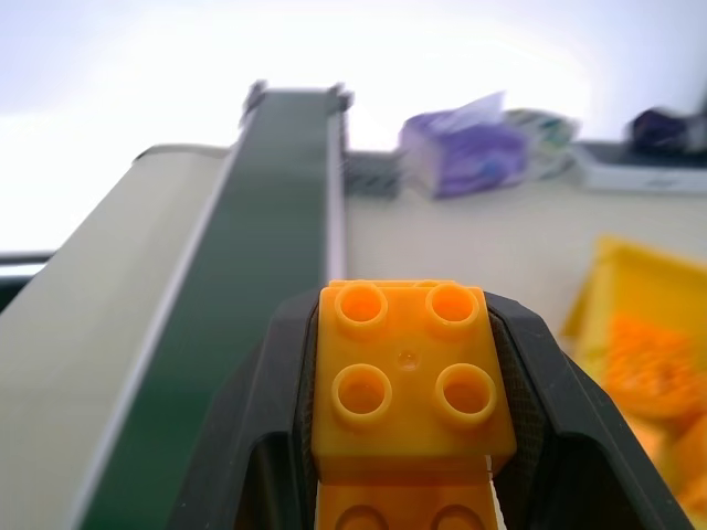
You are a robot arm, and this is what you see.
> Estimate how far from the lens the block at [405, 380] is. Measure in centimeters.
Its depth is about 7.4 centimeters.
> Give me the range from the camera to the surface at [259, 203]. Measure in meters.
Depth: 0.310 meters.
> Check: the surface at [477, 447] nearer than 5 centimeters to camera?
No
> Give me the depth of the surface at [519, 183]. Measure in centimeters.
Its depth is about 50.4 centimeters.
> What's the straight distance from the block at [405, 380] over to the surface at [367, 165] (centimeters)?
~41.0 centimeters
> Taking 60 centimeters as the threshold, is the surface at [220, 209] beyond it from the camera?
No
